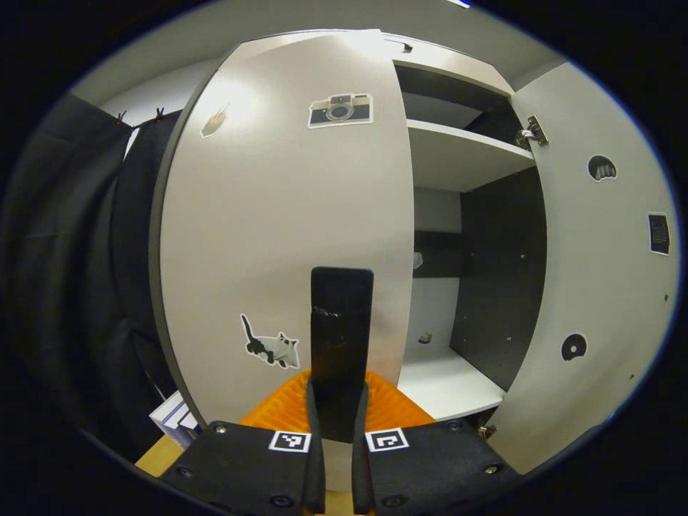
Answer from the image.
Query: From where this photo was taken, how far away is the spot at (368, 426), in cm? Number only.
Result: 7.0
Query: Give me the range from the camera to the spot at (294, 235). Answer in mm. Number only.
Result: 115
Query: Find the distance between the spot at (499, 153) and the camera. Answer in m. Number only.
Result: 0.149
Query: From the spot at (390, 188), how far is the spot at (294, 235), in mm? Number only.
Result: 57
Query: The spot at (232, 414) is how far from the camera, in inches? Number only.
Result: 4.9
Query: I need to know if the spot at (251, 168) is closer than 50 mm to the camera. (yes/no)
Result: no
